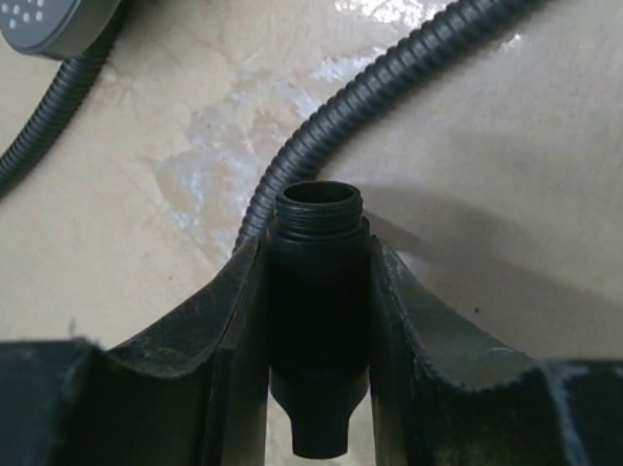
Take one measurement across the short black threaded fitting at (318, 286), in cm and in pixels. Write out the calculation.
True span ≈ 6.7 cm
Edges: (318, 181), (318, 458)
Apparent span = 458 - 181 = 277 px
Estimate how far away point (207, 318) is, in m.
0.090
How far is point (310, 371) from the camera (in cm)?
12.6
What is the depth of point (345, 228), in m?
0.123
